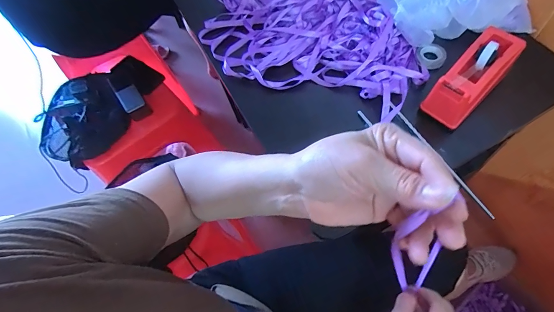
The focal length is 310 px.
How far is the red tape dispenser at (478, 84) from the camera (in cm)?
45.3
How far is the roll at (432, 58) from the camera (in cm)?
51.5
